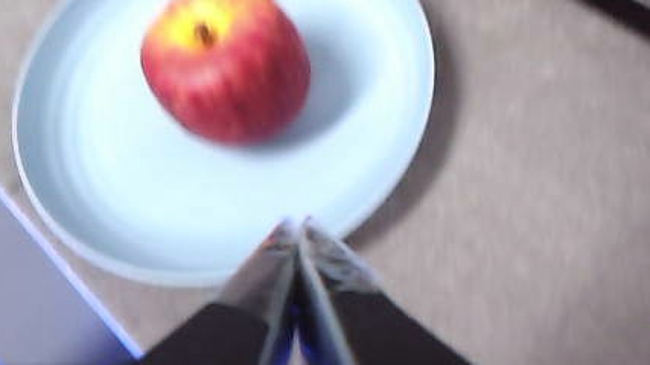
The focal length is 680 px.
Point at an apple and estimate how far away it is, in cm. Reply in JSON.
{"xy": [227, 61], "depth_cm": 27.2}
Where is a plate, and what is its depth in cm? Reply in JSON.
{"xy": [363, 95], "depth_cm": 32.7}
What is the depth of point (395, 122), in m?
0.311
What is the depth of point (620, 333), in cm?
26.3
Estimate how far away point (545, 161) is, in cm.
30.0
